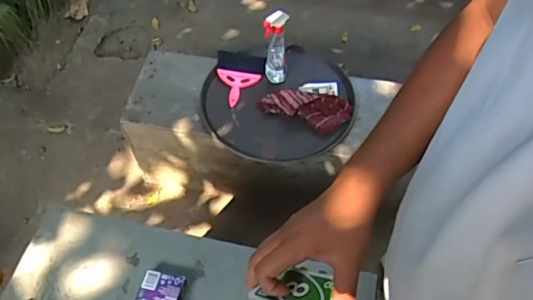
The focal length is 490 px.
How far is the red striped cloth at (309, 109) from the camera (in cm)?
141.1
